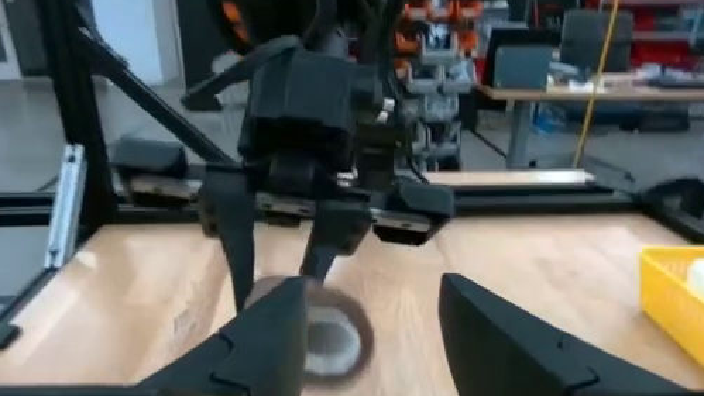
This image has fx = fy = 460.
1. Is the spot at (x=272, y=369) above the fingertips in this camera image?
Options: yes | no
no
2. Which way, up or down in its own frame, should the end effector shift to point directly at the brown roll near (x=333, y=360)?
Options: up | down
down
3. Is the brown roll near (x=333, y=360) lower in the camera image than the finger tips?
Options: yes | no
yes
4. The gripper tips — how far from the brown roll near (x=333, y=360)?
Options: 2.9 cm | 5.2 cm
5.2 cm
